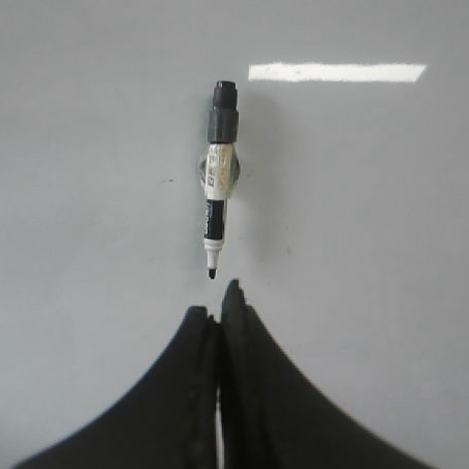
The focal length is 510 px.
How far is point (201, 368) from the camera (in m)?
0.09
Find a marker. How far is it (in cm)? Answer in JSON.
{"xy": [220, 170], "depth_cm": 34.3}
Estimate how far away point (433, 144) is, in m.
0.37
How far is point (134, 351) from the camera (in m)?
0.40
